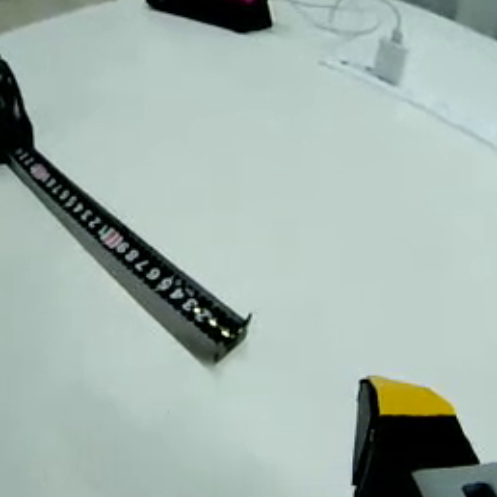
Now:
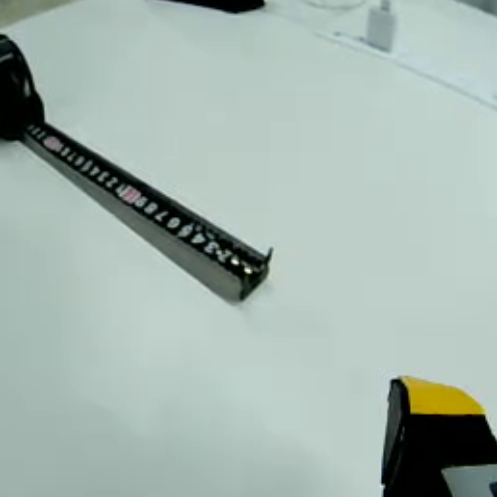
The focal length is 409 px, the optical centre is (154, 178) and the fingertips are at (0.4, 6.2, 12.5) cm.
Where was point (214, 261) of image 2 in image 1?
[191, 320]
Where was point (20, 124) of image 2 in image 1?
[8, 147]
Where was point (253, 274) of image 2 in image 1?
[229, 338]
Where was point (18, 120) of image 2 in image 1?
[6, 144]
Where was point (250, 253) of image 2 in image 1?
[228, 315]
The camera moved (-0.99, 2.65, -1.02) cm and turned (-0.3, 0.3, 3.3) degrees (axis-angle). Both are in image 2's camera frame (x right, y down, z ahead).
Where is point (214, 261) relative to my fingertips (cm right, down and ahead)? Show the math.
In image 1: (191, 320)
Lens distortion: too large to triangulate
Estimated depth: about 21.3 cm
Right of the camera = (x - centre x) * depth / focal length = (214 - 154) * 21.3 / 409 = 3.1 cm
Down from the camera = (y - centre y) * depth / focal length = (261 - 178) * 21.3 / 409 = 4.3 cm
Offset = (right, down, depth) - fingertips = (3.1, 4.3, 21.3) - (0.4, 6.2, 12.5) = (2.7, -1.9, 8.8) cm
Would closing now pinch that exact spot? no
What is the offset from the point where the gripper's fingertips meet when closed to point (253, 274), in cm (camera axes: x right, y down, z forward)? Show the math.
In image 1: (229, 338)
Lens distortion: too large to triangulate
Estimated depth: about 20.2 cm
Right of the camera: about 5.1 cm
Down from the camera: about 4.9 cm
Offset = (right, down, depth) - fingertips = (5.1, 4.9, 20.2) - (0.4, 6.2, 12.5) = (4.7, -1.3, 7.7) cm
Would closing now pinch that exact spot? no
